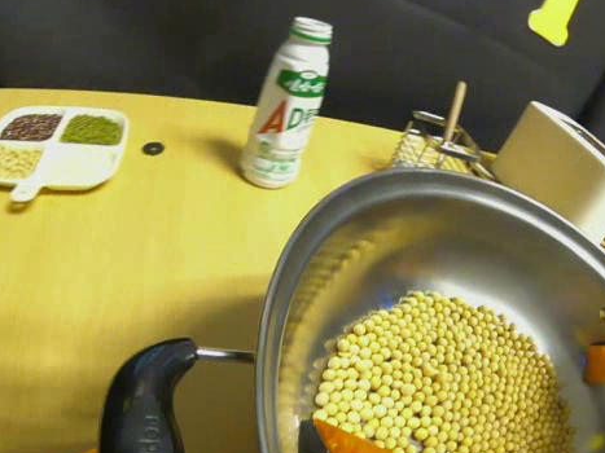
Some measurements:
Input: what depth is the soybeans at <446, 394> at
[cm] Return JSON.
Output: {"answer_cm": 20.7}
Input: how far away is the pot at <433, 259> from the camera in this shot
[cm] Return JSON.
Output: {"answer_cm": 25.3}
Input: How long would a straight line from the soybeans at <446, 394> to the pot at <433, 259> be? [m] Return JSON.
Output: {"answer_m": 0.093}
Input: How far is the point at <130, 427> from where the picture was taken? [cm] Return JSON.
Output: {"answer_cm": 8.6}
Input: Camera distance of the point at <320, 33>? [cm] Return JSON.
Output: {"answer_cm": 34.7}
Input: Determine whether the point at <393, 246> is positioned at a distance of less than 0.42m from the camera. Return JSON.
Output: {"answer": true}
